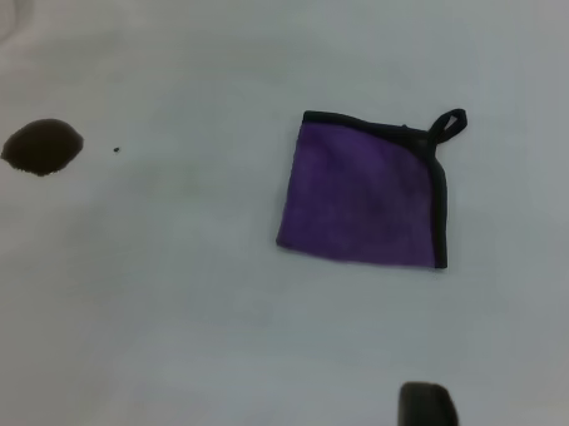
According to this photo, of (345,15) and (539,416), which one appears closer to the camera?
(539,416)

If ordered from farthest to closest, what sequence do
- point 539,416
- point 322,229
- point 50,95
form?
point 50,95 → point 322,229 → point 539,416

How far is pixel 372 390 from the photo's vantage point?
1.577 feet

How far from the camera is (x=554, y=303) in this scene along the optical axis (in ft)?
1.678

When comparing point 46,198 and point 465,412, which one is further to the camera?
point 46,198

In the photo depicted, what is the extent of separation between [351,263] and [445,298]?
0.223 ft

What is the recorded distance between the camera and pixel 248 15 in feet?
2.130

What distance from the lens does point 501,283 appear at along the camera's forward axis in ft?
1.703

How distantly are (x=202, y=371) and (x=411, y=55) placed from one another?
1.022ft

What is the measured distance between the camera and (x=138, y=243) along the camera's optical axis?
1.756 ft

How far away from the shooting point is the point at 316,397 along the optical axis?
47.8 cm

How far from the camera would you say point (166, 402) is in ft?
1.565

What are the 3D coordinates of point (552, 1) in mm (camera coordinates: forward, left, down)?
(659, -230, -182)

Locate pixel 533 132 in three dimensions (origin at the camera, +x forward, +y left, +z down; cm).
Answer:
(58.6, -19.1, -6.2)

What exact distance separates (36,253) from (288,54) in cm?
25.4

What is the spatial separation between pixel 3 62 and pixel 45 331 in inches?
9.46

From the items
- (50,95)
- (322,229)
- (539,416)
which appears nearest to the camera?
(539,416)

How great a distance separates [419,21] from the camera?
0.647m

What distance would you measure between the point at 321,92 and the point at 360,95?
0.101 ft

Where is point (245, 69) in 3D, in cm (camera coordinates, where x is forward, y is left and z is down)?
(61.8, 3.2, -11.6)

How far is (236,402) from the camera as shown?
477 millimetres

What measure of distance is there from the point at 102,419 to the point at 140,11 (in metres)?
0.346

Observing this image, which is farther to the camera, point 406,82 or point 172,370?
point 406,82
